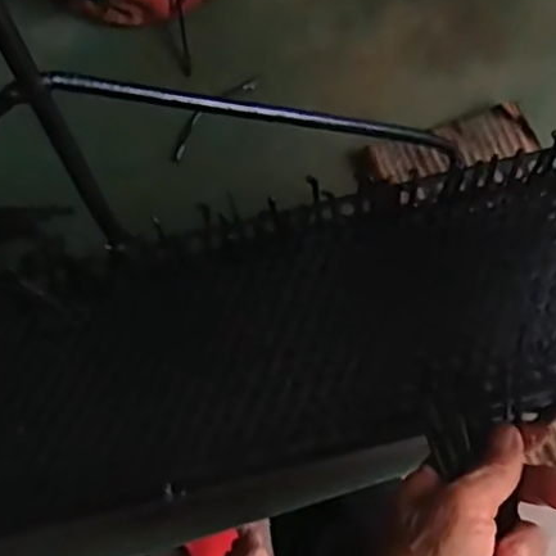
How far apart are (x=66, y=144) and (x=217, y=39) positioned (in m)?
0.27

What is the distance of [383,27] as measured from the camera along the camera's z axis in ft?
1.89

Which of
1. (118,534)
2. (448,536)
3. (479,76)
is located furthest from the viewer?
(479,76)

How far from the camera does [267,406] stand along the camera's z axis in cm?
38.9

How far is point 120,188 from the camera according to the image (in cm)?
50.3

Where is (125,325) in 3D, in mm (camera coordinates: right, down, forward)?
(-88, 27, 411)

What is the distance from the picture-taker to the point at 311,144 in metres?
0.53

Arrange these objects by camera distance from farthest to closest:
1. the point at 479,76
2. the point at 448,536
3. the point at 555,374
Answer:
the point at 479,76 > the point at 555,374 > the point at 448,536

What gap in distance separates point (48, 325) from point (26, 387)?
40 mm

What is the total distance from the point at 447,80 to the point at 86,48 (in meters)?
0.28

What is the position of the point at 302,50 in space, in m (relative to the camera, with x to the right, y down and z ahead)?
(0.020, -0.183, 0.570)

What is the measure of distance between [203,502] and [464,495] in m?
0.17

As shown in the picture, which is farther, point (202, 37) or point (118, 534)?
point (202, 37)

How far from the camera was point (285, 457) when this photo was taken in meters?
0.39

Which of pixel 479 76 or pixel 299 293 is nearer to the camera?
pixel 299 293

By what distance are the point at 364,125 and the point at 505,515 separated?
8.24 inches

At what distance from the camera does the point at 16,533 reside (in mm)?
414

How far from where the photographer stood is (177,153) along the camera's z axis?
536 millimetres

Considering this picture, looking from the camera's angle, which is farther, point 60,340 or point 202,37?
point 202,37

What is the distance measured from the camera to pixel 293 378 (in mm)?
391

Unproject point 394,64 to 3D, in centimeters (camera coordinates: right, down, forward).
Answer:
(9.3, -17.0, 56.5)

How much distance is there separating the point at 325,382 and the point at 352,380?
0.01 m

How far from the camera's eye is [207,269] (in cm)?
41.6
